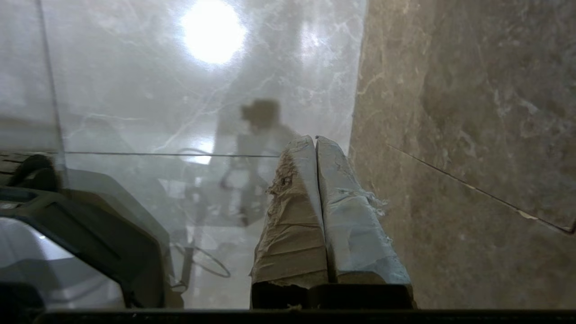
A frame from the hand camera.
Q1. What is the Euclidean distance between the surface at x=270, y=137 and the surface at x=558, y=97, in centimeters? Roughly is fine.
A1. 42

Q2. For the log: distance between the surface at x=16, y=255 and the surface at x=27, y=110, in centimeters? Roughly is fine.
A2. 27

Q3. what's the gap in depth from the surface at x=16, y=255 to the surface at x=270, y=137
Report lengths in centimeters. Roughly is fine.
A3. 23

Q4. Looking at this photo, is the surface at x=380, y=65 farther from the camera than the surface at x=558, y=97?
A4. Yes

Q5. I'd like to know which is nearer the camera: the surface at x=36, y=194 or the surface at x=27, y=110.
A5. surface at x=36, y=194

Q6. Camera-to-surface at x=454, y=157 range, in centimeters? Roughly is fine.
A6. 32

